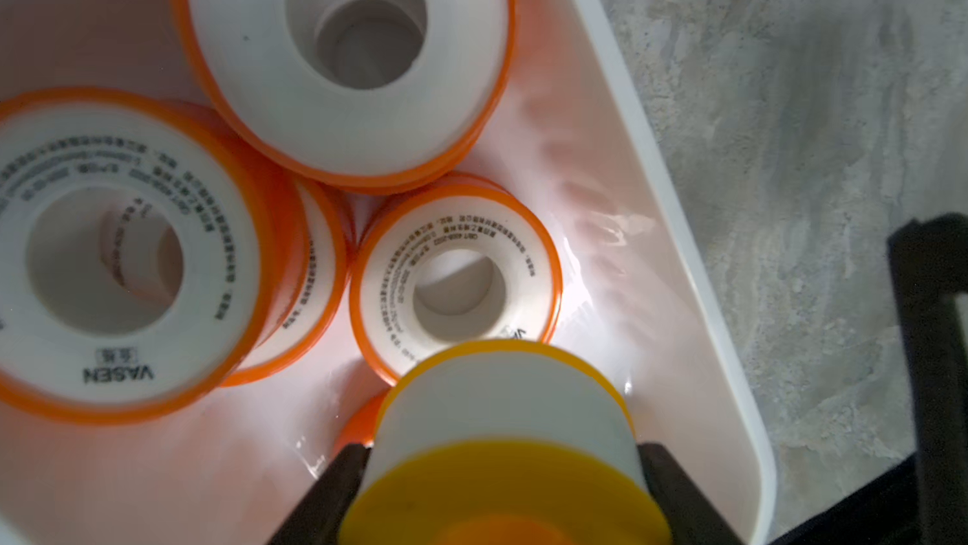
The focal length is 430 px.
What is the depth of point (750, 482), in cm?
16.0
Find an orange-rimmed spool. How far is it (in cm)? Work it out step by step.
Position in the image: (29, 312)
Edges: (60, 419), (145, 98)
Size in pixels = sqrt((145 - 60)^2 + (419 - 98)^2) = 332 px
True size: about 7.3 cm
Distance = focal length * true size / size in pixels = 430 * 7.3 / 332 = 9.5 cm
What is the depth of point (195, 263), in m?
0.10
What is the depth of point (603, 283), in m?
0.18
